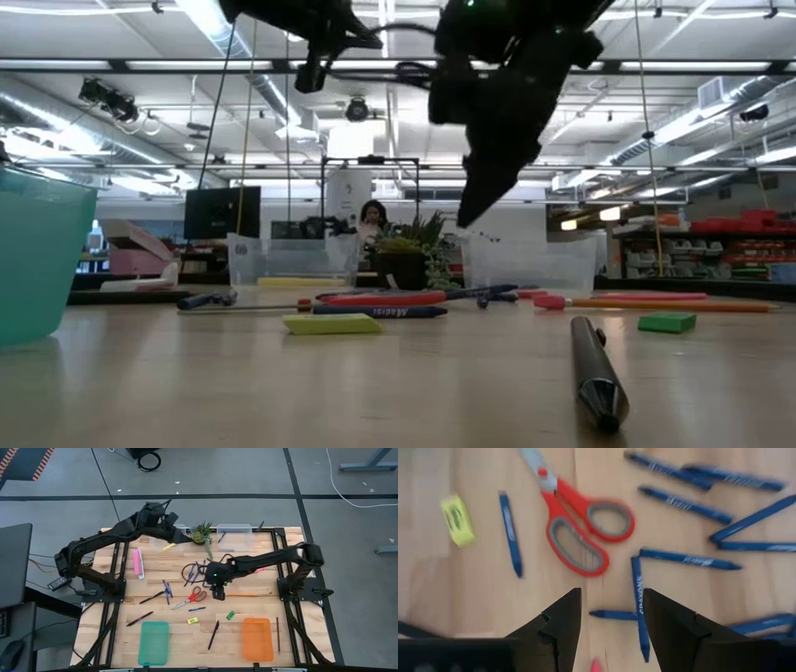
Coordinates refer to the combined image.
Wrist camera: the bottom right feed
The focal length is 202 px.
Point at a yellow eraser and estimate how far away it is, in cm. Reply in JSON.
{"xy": [457, 520], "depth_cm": 20.4}
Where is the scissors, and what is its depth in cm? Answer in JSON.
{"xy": [557, 508], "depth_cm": 19.2}
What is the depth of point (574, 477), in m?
0.201
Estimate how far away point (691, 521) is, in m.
0.184
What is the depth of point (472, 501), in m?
0.209
